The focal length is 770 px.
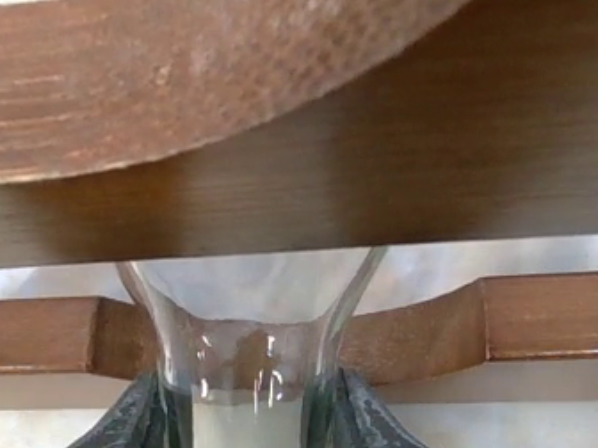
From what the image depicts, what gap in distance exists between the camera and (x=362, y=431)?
0.107 meters

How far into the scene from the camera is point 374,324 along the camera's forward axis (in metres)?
0.152

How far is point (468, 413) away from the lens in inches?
6.51

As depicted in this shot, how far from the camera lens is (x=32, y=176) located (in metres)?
0.050

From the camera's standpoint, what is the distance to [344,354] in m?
0.153

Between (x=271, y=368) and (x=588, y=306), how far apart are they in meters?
0.055

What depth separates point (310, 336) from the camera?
114 mm

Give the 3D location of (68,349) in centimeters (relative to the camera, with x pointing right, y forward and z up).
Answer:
(-4.3, 14.0, -2.3)

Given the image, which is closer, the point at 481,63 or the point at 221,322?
the point at 481,63

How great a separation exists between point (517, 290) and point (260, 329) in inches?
1.87

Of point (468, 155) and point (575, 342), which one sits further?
point (575, 342)

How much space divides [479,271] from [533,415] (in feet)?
0.110

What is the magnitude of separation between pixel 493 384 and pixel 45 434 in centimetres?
10.6

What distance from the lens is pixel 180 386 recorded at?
0.374 feet

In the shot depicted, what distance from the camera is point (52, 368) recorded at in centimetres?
13.9

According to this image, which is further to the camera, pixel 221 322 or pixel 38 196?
pixel 221 322

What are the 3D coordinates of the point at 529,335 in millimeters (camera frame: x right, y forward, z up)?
(38, 129, -19)

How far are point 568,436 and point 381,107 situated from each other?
138 mm

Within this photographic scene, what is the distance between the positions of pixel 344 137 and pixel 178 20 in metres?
0.014

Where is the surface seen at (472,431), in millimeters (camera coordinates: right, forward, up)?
(37, 164, -45)

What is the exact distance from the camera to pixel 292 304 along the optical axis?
0.112 m
